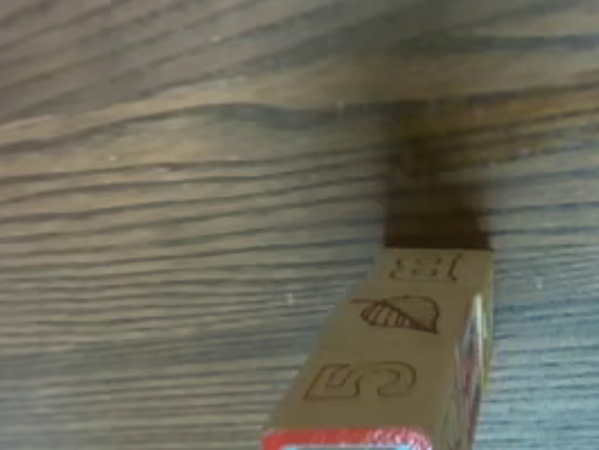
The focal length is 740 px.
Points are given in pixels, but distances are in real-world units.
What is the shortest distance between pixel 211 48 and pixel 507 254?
0.312 ft

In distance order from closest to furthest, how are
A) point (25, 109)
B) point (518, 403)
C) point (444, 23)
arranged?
point (444, 23) < point (518, 403) < point (25, 109)

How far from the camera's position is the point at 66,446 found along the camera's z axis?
0.265 m

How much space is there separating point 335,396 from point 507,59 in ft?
0.315

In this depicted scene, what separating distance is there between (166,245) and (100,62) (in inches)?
2.12

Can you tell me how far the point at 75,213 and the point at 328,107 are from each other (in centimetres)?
8.8

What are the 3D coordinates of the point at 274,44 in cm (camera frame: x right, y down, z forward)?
(-0.6, -4.6, 19.5)

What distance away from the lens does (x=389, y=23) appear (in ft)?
0.603

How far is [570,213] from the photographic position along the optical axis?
0.182 meters

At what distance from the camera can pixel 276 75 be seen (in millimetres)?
198

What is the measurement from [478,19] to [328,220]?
6.6 centimetres

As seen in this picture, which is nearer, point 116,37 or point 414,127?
point 414,127

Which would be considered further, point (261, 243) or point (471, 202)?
point (261, 243)

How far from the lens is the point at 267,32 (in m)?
0.195

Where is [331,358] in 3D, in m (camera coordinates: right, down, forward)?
(0.006, 0.026, 0.142)

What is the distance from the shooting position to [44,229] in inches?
9.37

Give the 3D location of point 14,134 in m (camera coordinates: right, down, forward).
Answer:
(-0.082, -0.026, 0.230)

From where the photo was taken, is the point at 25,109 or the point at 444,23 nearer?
the point at 444,23

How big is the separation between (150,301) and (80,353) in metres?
0.036

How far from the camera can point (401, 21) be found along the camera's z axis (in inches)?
7.20

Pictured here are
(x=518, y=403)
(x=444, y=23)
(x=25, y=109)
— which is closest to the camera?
(x=444, y=23)

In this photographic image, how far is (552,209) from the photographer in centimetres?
18.3

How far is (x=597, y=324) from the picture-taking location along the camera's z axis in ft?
0.618
